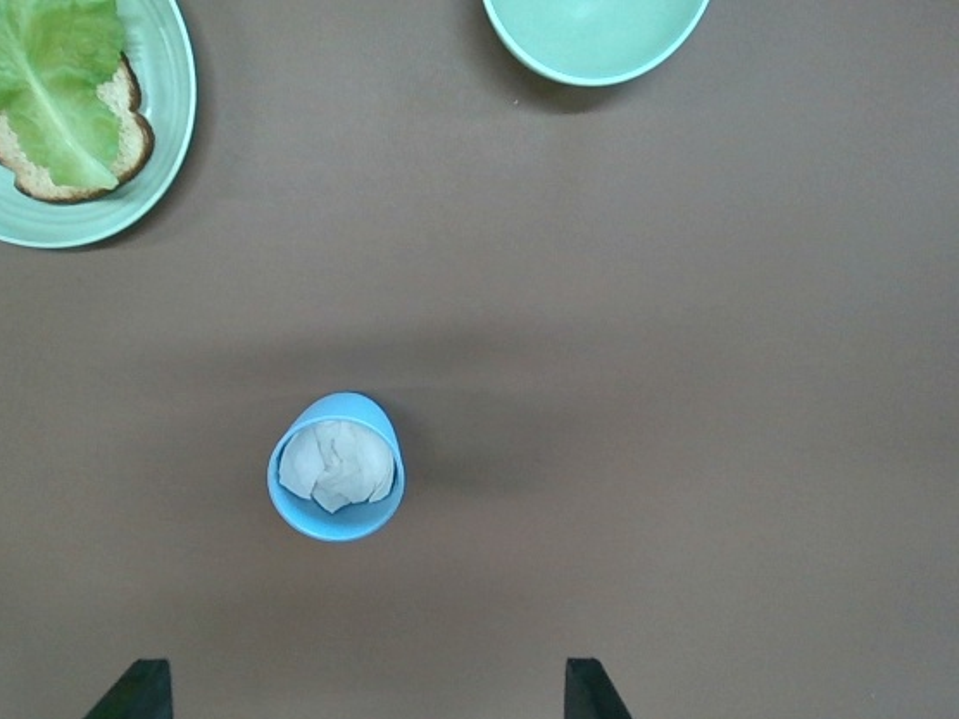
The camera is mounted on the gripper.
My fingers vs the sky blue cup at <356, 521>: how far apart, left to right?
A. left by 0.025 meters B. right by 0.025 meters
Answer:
A
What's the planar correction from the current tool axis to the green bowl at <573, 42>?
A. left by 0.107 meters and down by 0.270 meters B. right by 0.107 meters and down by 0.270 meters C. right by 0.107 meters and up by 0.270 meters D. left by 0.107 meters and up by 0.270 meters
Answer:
C
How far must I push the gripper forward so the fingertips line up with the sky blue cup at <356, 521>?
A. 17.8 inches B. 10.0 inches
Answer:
B
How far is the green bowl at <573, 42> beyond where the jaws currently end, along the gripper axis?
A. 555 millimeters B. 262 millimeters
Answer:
B
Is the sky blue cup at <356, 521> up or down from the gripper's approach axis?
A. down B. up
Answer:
A
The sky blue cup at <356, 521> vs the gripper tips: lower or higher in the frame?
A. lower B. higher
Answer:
B
